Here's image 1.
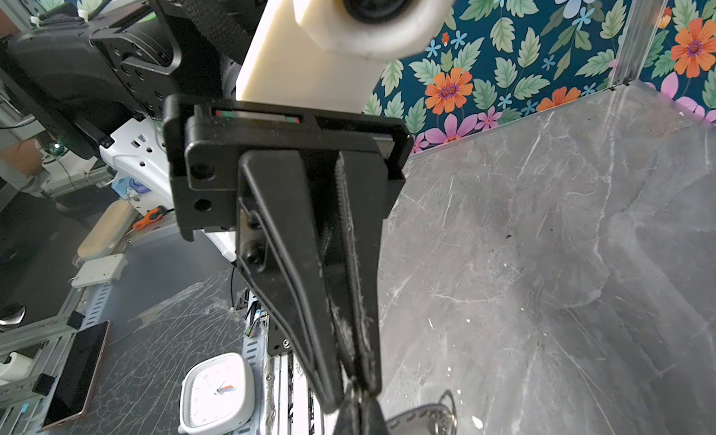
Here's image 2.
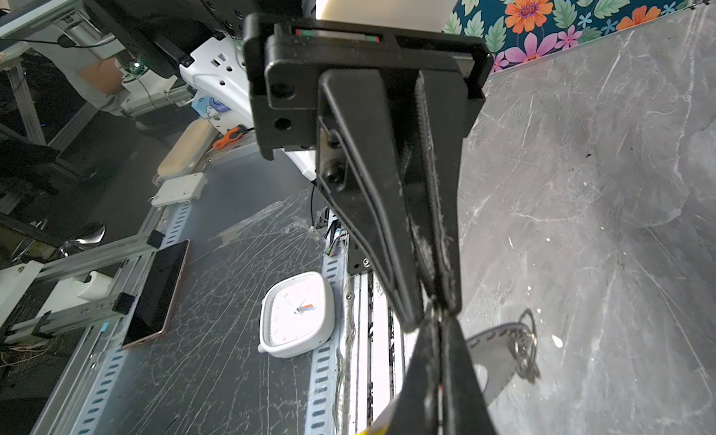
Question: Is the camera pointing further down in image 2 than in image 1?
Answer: yes

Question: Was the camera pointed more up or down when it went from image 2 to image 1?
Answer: up

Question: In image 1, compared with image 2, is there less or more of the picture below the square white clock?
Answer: less

